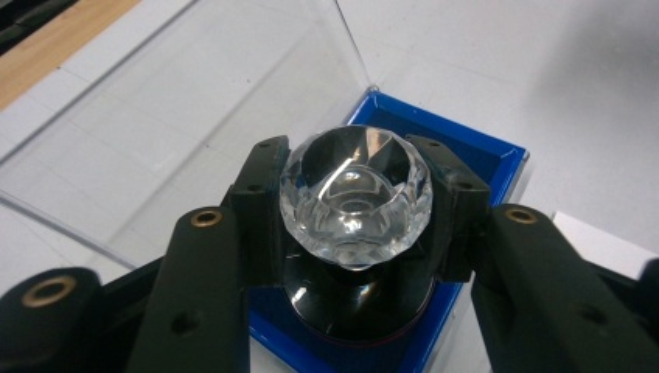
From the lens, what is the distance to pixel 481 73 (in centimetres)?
20.1

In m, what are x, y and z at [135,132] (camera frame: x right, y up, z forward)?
(-0.121, 0.034, 0.209)

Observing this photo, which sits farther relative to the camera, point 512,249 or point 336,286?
point 336,286

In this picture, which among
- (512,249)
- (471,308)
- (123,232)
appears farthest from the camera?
(123,232)

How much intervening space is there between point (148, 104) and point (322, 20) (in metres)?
0.13

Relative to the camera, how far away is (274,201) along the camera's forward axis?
0.270 ft

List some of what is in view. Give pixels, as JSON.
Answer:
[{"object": "round stamp", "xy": [355, 196]}]

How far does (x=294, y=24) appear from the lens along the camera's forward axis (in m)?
0.24

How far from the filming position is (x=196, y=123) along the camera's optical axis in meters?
0.21

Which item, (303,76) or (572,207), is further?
(303,76)

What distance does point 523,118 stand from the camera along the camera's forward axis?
183 mm

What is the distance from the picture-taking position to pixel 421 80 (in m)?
0.20

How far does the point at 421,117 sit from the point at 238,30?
0.512 feet

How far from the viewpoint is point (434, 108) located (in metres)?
0.19

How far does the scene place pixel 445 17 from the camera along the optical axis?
0.23m

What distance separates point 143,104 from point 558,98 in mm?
251

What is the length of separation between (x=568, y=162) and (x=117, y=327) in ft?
0.64

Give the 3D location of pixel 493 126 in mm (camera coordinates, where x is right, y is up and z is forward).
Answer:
(89, 33, 183)
